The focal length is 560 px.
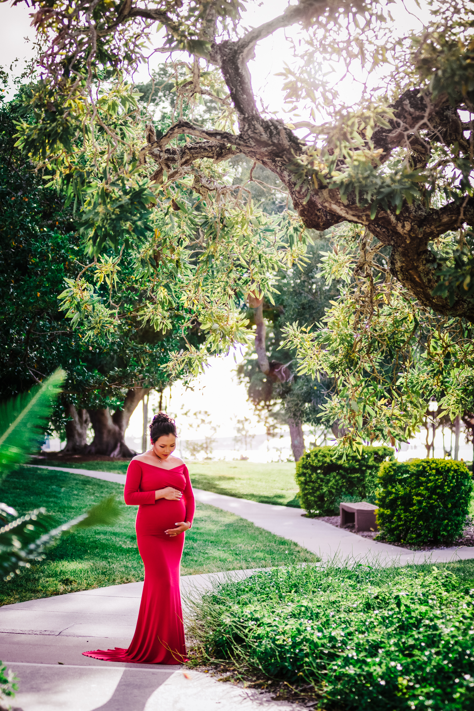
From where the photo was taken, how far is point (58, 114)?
3.97m

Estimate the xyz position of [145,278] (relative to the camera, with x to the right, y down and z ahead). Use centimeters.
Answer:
(-101, -84, 620)

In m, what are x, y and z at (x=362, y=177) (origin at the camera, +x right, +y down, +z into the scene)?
(0.79, -1.11, 3.51)

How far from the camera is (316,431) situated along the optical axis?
1019 inches

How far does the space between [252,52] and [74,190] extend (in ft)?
5.98

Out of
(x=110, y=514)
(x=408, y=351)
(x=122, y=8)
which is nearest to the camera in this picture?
(x=110, y=514)

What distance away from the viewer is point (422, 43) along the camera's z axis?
3.43 meters

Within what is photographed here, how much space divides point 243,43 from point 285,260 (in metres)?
2.57

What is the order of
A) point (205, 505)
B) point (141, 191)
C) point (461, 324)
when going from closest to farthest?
point (141, 191), point (461, 324), point (205, 505)

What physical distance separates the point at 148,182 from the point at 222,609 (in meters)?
3.42

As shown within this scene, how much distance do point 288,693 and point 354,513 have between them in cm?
831

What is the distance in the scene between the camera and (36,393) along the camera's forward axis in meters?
2.56

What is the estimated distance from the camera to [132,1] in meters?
4.41

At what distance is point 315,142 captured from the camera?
401 cm

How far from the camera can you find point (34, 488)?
47.9ft

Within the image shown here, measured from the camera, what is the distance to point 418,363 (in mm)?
6691

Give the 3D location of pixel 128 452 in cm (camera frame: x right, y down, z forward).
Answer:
(-463, 414, 2394)

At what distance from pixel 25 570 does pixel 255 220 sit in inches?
223

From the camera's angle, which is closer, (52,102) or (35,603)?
(52,102)

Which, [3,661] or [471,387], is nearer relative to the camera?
[3,661]

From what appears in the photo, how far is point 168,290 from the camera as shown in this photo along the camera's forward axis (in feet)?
19.7

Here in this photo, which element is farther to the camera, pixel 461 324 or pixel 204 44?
pixel 461 324

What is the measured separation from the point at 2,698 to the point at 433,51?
13.3 ft
